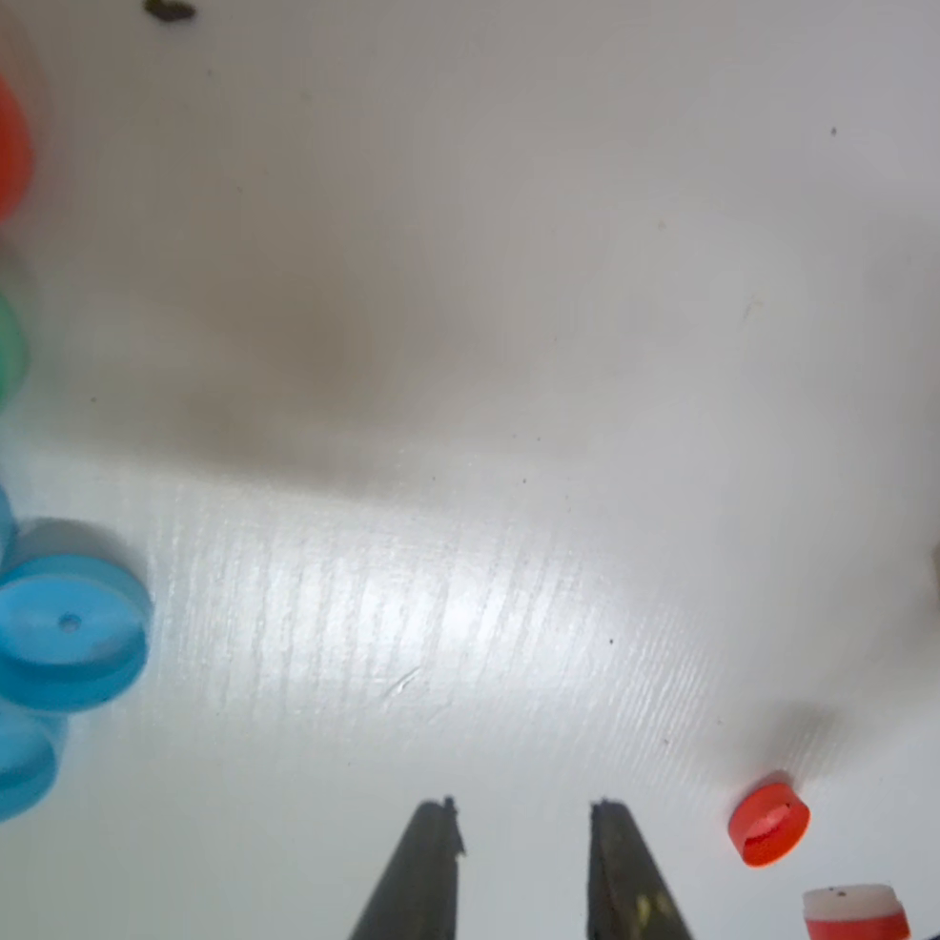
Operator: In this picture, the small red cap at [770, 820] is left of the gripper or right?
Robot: Right.
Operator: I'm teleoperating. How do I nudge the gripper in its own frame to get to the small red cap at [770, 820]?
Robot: Right by 8.1 centimeters, down by 10.2 centimeters and forward by 7.6 centimeters.
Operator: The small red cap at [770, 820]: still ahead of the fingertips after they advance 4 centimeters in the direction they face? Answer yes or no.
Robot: Yes.
